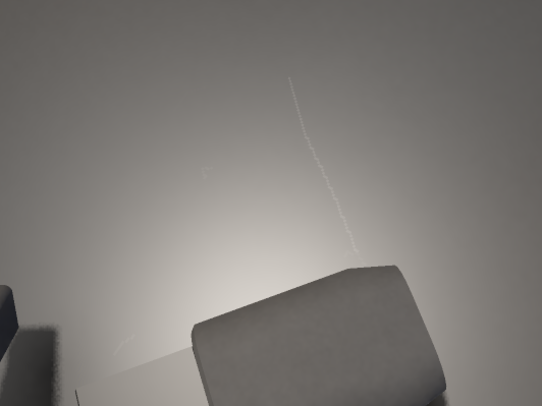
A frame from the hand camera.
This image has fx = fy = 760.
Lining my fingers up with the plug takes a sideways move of 12 millimetres to the left.
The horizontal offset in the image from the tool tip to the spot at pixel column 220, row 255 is 23 millimetres to the left.
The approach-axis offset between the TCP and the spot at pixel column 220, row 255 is 14 millimetres.
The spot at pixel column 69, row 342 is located 46 millimetres from the end effector's fingertips.
